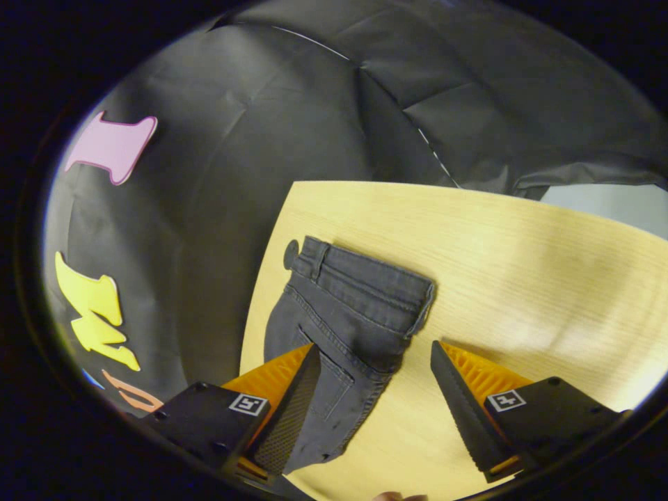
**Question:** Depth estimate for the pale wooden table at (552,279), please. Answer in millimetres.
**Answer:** Around 83 millimeters.

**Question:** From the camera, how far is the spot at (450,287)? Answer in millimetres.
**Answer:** Roughly 141 millimeters.

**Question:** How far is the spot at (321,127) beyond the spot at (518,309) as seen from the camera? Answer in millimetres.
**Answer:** Approximately 338 millimeters.

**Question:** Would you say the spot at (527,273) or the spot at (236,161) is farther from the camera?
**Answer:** The spot at (236,161), I'd say.

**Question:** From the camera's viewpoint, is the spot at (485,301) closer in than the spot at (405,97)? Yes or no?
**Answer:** Yes

